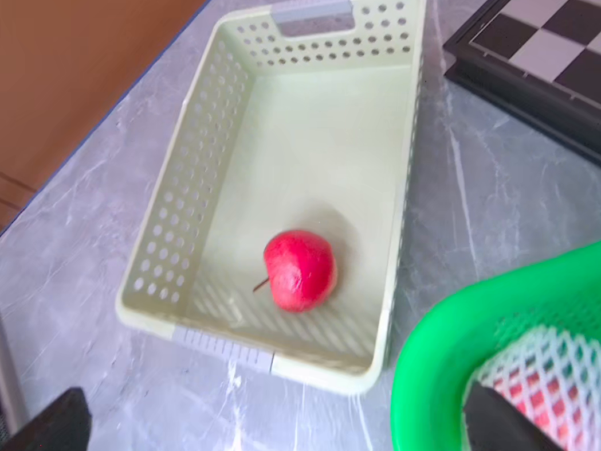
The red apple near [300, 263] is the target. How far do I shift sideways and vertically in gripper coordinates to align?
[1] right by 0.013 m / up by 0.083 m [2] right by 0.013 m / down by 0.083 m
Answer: 2
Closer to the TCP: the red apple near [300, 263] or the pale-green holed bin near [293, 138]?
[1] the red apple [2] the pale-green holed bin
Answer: 1
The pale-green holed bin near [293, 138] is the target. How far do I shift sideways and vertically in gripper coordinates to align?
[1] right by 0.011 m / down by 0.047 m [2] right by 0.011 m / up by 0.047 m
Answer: 1
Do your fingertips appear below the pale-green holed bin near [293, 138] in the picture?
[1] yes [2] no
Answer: 1
